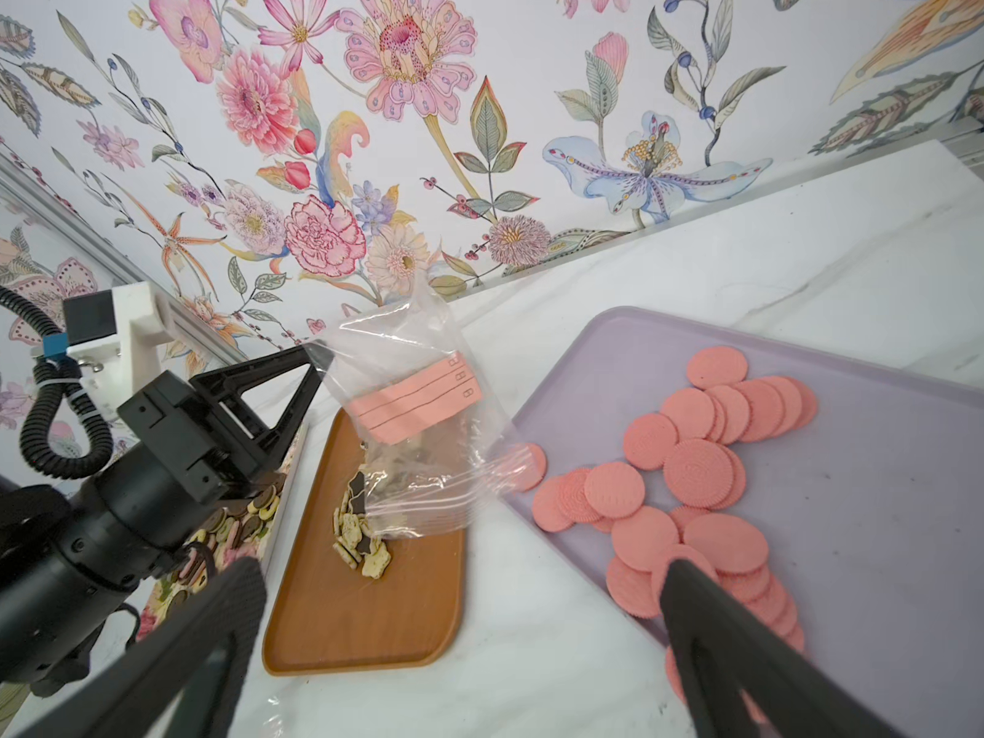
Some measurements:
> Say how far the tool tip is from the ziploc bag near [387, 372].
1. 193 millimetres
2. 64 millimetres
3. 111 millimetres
1
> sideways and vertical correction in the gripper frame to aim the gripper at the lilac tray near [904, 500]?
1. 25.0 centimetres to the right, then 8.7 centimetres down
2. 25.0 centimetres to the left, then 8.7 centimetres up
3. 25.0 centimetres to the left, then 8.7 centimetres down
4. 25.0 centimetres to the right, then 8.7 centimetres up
1
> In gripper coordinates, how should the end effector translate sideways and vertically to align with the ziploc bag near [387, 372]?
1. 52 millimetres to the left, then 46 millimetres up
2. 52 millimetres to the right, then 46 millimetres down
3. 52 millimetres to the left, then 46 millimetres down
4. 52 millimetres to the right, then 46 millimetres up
3
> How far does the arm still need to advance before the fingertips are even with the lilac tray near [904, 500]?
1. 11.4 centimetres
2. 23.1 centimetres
1
